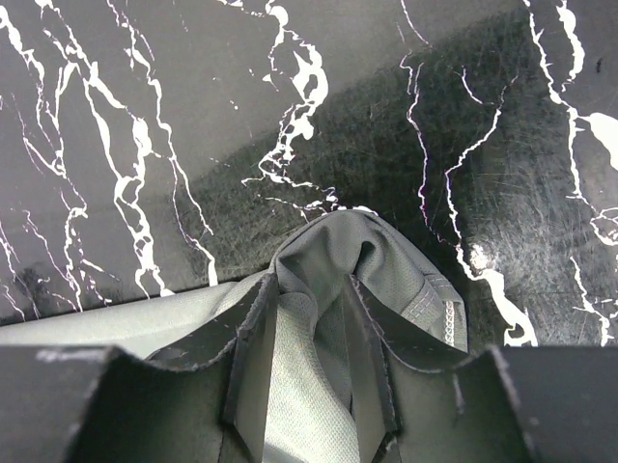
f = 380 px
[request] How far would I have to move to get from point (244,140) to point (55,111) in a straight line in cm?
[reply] about 13.5cm
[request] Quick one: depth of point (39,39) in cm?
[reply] about 22.7cm
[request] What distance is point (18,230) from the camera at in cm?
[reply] about 26.8cm
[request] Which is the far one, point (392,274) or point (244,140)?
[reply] point (244,140)
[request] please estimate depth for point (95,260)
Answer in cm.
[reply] about 24.8cm
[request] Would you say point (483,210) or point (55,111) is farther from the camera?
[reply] point (55,111)
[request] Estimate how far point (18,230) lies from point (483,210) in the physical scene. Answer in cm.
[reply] about 30.3cm
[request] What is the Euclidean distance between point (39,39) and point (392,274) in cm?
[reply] about 25.0cm
